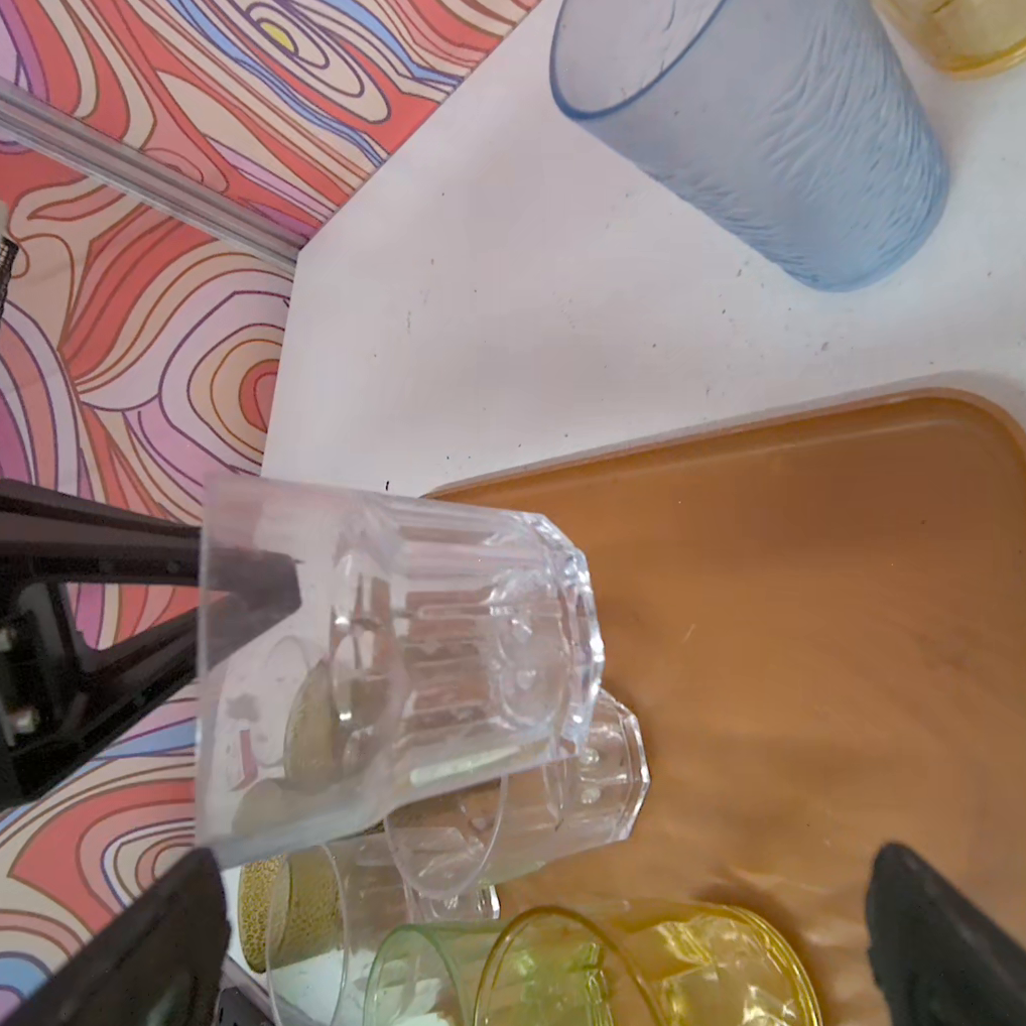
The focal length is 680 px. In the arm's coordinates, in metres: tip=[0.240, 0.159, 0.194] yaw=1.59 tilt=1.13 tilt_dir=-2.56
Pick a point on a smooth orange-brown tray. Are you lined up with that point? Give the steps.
Smooth orange-brown tray: at (818, 556)
Spot straight below the gripper: (965, 840)
Gap right in the image ≈ -0.029 m
Gap up in the image ≈ 0.091 m
Image right, in the arm's axes = (cos(yaw), sin(yaw)) = (cos(1.59), sin(1.59)) = (-0.019, 1.000)
Image up, in the arm's axes = (-sin(yaw), cos(yaw)) = (-1.000, -0.019)
Move = gap right · image right + gap up · image up = -0.029 · (-0.019, 1.000) + 0.091 · (-1.000, -0.019) = (-0.090, -0.031) m
New position = tip + move = (0.240, 0.159) + (-0.090, -0.031) = (0.150, 0.128) m
Length of the move = √((-0.090)² + (-0.031)²) = 0.095 m
Lined up (within 0.02 m)? 0.095 ≥ 0.02, so no
